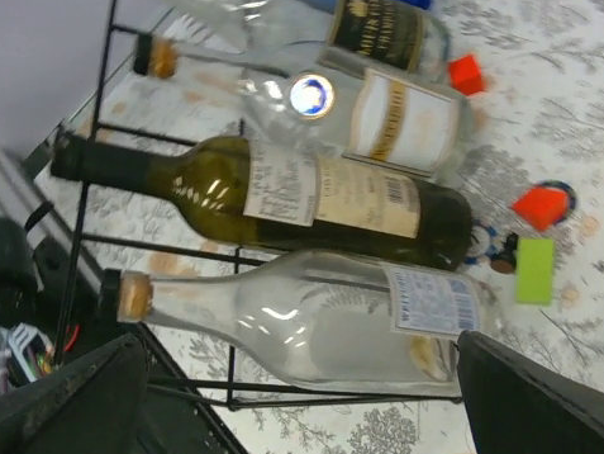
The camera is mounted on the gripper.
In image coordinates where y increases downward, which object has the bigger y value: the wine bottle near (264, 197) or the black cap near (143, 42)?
the wine bottle

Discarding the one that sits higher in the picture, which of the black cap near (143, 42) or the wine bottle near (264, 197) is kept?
the wine bottle

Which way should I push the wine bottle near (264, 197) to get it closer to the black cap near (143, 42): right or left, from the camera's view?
left

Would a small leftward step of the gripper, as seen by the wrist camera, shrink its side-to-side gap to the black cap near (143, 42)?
yes

